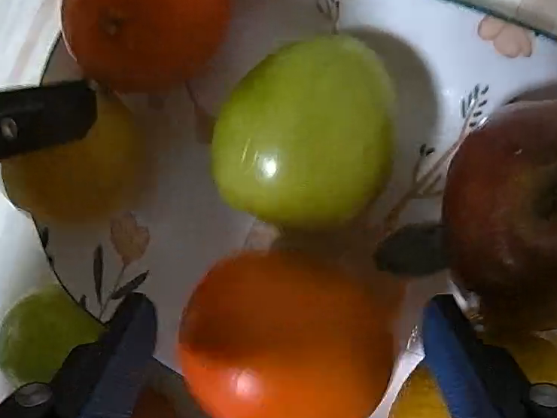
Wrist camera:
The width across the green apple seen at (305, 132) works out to 50 mm.
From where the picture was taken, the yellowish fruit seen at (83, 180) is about 139 mm away.
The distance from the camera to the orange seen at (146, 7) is 133 mm.
